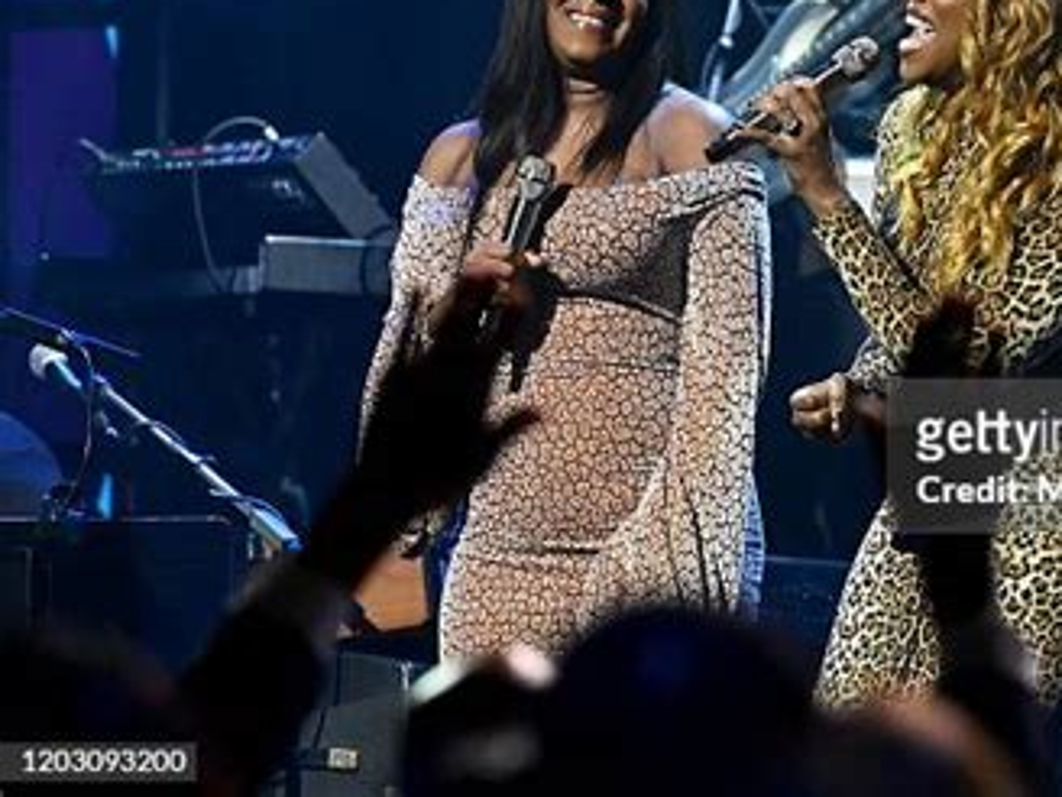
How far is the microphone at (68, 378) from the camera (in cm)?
1464.8
